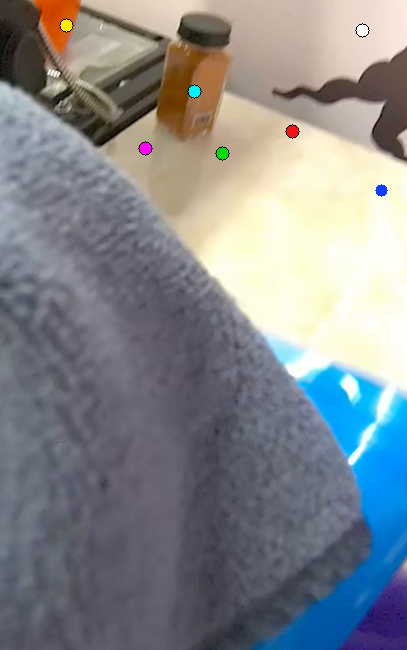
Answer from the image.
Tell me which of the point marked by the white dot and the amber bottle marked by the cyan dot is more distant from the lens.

the point marked by the white dot

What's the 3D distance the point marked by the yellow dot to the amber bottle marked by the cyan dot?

about 16.3 cm

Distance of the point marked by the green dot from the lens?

about 47.9 cm

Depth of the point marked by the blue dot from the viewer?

about 48.8 cm

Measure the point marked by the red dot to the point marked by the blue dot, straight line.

about 10.9 cm

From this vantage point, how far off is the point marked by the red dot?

about 52.7 cm

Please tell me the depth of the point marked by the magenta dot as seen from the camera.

about 46.2 cm

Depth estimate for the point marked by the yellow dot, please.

about 48.7 cm

